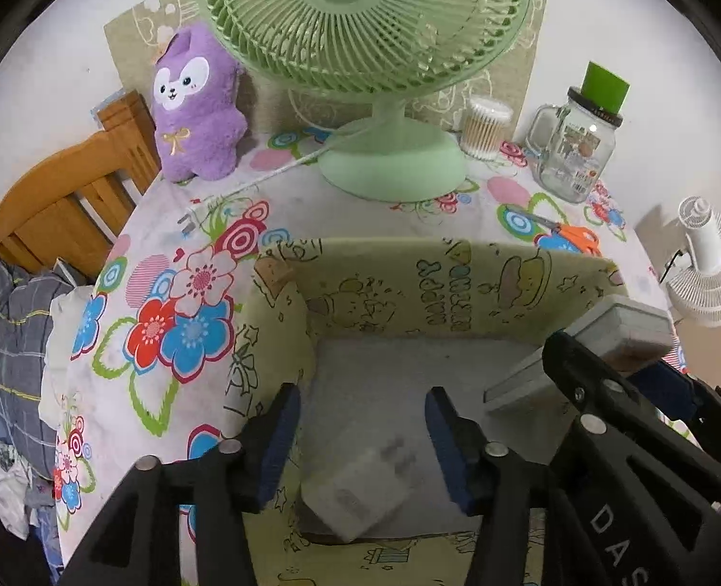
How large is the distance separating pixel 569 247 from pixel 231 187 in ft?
1.268

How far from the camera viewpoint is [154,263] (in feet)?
0.833

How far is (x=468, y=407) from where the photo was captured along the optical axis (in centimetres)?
17.1

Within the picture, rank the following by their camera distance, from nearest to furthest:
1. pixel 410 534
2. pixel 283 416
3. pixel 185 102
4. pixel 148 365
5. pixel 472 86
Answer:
pixel 283 416 → pixel 410 534 → pixel 148 365 → pixel 185 102 → pixel 472 86

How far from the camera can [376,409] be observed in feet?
0.569

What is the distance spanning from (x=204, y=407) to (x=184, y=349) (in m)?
0.054

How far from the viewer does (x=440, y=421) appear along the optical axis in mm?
92

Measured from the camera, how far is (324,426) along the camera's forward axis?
0.550 ft

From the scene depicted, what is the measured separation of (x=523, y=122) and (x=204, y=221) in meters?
0.455

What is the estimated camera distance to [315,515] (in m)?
0.131

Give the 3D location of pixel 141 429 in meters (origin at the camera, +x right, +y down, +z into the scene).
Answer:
(-0.176, 0.104, 0.168)

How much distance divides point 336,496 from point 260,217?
9.93 inches

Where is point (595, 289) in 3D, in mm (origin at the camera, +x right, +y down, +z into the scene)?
(139, -5, 134)

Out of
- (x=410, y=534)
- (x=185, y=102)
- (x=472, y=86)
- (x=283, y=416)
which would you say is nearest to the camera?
(x=283, y=416)

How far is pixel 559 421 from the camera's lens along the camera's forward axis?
0.516ft

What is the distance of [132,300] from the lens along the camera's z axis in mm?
231

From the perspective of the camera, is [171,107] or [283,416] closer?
[283,416]

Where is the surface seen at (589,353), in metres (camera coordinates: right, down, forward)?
(0.081, 0.020, 0.079)

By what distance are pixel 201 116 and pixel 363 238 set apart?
0.940 ft

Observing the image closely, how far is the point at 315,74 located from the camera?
0.157 metres

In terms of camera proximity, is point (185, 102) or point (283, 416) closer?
point (283, 416)

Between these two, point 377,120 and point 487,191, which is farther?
point 487,191

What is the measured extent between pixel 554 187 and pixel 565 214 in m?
0.038
